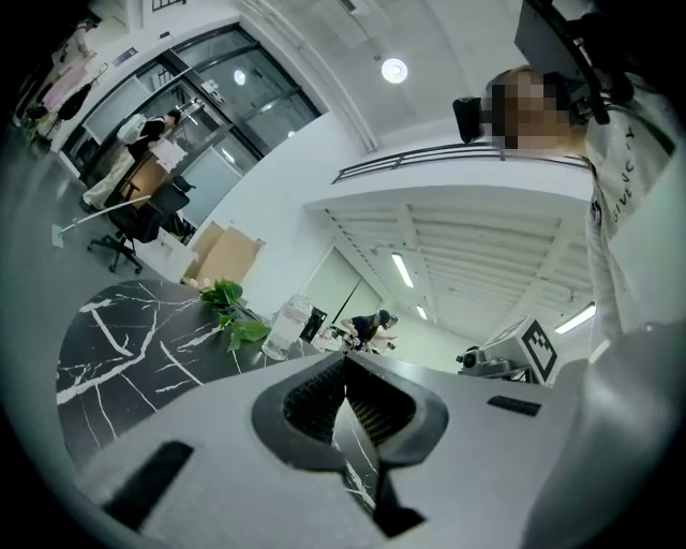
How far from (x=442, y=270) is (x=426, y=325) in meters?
3.322

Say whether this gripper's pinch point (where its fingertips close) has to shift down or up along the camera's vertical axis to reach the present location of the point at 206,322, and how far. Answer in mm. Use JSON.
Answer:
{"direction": "down", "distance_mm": 67}

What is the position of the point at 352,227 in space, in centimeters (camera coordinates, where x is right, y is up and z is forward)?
(18.0, 103.4, 350.2)

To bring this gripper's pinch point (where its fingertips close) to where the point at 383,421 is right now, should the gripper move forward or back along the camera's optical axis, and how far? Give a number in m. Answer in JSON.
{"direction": "back", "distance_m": 0.044}

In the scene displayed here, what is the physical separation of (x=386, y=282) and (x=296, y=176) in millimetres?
3832

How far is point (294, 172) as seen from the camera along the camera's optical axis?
280.1cm

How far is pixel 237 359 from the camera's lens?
290 millimetres

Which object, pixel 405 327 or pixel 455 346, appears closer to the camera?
pixel 455 346

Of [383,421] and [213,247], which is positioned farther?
[213,247]

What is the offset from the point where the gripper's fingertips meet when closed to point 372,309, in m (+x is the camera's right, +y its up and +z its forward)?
(1.014, -1.198, 5.589)

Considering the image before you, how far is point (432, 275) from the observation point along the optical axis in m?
3.216

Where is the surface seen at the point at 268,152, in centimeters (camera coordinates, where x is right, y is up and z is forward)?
(-147.6, 238.8, 257.2)

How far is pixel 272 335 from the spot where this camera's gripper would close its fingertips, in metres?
0.381

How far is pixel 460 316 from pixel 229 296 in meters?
5.117

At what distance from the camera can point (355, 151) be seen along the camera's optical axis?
3.512m

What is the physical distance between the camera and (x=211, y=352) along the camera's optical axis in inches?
9.92

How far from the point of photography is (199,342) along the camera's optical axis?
0.818ft

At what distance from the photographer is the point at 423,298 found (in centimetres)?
435.4

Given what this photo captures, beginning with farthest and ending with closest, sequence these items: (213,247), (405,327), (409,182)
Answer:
(405,327)
(213,247)
(409,182)

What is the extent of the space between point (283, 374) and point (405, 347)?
626.6 centimetres

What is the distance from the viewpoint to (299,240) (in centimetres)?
327.2

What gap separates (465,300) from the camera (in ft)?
10.437

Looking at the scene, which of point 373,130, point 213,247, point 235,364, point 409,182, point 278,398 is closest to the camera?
point 278,398

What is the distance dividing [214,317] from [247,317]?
4.97 inches

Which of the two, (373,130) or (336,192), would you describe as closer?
(336,192)

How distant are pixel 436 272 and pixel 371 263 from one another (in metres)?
1.854

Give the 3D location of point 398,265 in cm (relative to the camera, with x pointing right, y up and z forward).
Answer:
(103.9, 17.6, 301.7)
